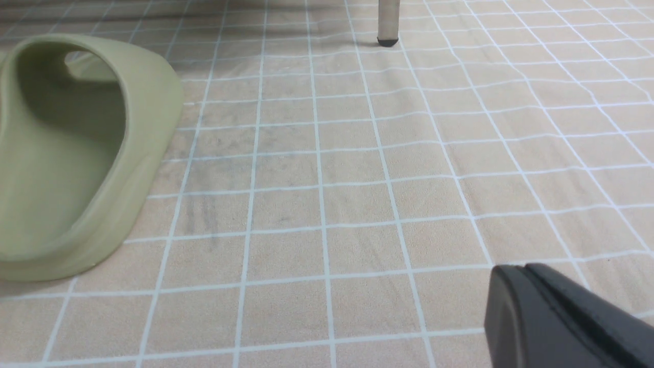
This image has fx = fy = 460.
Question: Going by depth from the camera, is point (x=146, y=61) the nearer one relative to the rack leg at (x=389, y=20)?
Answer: Yes

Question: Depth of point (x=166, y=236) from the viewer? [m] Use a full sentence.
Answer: Measured from the camera, point (x=166, y=236) is 0.301 meters away.

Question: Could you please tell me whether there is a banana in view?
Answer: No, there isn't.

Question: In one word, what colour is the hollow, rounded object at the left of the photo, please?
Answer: Green

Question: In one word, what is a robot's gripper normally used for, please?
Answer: Grasping

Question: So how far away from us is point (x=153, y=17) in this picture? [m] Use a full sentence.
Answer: Measured from the camera, point (x=153, y=17) is 0.548 meters away.

